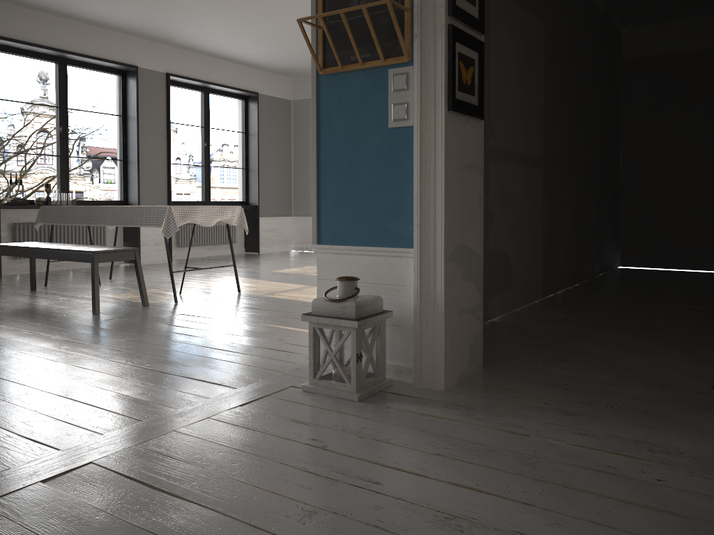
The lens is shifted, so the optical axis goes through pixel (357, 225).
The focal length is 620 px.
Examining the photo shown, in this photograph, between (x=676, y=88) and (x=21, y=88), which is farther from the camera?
(x=21, y=88)

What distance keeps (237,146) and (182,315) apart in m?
49.7

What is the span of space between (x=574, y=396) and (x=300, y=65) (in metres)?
8.12

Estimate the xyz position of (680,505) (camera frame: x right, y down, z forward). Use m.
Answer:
(0.84, 0.73, 1.60)

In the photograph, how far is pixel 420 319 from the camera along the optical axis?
263 centimetres

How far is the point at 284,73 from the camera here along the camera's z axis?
10.3m

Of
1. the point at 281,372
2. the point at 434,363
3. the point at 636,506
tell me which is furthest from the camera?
the point at 281,372

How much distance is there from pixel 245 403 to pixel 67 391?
0.80 meters

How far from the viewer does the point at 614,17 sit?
727 cm

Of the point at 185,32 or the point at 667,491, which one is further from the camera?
the point at 185,32

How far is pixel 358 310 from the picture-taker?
2503 mm

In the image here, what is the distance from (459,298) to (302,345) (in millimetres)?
1121

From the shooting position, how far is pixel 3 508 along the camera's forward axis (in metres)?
1.60

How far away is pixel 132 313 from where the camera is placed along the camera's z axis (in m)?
4.48

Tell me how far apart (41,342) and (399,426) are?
240 centimetres

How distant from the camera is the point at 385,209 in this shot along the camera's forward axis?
2762 millimetres

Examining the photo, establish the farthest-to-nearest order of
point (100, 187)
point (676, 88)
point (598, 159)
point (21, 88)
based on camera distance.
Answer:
1. point (100, 187)
2. point (21, 88)
3. point (676, 88)
4. point (598, 159)

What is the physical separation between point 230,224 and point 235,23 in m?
3.16

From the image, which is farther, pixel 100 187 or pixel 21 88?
pixel 100 187

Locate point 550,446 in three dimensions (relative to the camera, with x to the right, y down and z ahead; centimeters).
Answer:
(63, 72, 201)

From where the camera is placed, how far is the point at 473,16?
2.76m

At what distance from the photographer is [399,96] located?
2.70 metres

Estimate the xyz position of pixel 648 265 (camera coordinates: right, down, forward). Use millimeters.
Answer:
(3621, 503, 7674)
